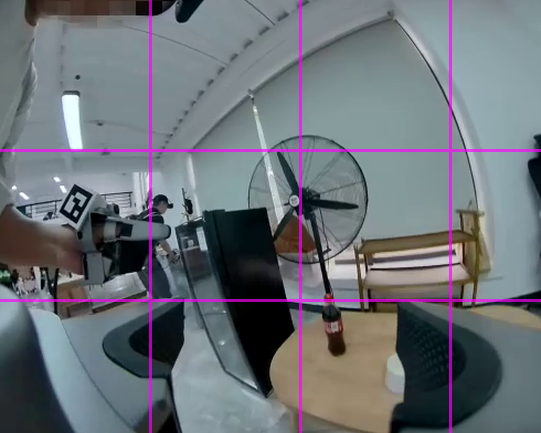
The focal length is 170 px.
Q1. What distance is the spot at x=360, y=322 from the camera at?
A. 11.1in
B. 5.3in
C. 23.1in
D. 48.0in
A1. C

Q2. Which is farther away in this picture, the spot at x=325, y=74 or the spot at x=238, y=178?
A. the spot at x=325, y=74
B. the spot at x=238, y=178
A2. B

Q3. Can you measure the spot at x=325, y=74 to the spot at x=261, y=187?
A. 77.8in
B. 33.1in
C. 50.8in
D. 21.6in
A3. C

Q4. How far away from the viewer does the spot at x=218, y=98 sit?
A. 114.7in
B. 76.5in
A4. B

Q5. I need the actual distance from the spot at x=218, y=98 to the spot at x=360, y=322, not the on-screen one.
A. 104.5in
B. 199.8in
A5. A

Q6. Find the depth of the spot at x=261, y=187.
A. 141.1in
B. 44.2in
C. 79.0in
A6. B

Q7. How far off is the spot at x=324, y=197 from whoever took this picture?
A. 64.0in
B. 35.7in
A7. B

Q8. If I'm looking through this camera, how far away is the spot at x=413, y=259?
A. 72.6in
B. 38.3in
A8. B

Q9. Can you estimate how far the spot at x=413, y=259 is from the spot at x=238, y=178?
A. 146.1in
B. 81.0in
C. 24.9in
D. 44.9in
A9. B

